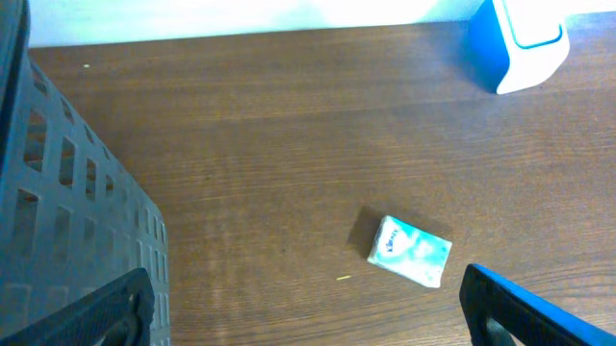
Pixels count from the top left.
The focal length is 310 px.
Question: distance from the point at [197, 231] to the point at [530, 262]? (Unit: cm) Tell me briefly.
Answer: approx 38.7 centimetres

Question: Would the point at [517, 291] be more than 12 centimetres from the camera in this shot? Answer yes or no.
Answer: no

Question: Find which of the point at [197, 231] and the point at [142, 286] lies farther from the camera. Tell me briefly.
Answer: The point at [197, 231] is the farther one.

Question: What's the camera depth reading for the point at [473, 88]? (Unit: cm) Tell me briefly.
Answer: The depth is 44.9 centimetres.

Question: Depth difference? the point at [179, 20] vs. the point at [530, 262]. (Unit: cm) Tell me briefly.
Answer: That's about 8.4 centimetres.

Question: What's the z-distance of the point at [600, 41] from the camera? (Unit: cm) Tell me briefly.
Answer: Around 49.3 centimetres.

